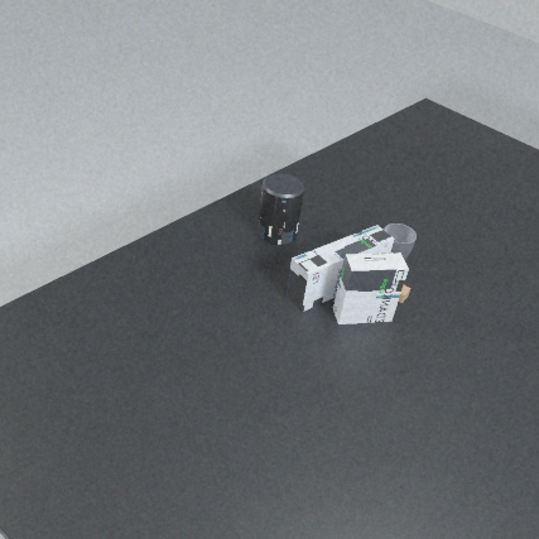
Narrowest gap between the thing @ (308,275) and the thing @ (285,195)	10.9 centimeters
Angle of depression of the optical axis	40 deg
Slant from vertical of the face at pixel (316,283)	0 deg
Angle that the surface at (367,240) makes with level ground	1 deg
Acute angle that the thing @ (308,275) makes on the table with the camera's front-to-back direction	50 deg
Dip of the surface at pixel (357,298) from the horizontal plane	90 deg
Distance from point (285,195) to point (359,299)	23.1 centimeters
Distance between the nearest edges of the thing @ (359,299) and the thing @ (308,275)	1.8 centimeters
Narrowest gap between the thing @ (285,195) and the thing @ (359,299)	17.3 centimeters
